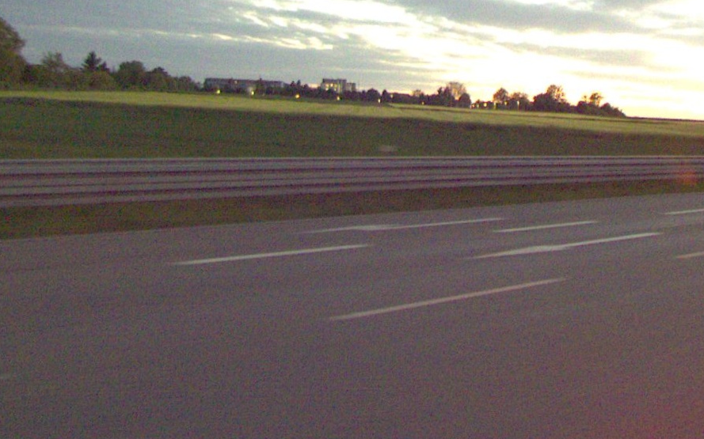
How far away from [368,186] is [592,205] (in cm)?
575

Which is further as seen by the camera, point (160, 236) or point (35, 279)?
point (160, 236)

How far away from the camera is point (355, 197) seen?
19.8 meters

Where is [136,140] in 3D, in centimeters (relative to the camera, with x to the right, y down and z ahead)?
(-762, -273, 2810)

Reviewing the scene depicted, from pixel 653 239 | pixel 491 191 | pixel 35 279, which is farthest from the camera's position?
pixel 491 191

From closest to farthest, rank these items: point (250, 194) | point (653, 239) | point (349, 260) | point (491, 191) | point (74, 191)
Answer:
point (349, 260) → point (653, 239) → point (74, 191) → point (250, 194) → point (491, 191)

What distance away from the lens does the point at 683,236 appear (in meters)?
12.7

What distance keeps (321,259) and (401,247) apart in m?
1.55

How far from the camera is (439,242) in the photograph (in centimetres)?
1180

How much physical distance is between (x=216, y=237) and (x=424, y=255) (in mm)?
3593

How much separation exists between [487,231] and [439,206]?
20.4ft

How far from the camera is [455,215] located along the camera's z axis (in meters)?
16.3

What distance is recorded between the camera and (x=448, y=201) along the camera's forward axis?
19799 mm

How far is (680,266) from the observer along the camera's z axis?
9682 mm

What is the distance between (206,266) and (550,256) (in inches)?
177

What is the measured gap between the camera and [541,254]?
10.7 metres

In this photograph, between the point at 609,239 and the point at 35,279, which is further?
the point at 609,239

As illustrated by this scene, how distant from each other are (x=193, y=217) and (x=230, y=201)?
2.56 m

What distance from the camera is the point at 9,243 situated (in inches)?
457

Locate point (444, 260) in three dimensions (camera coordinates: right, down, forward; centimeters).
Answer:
(118, 50, 1002)

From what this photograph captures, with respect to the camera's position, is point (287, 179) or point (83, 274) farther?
point (287, 179)

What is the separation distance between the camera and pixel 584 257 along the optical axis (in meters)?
10.3

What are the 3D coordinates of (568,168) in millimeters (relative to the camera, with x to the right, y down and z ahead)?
(6294, -1406, 22490)
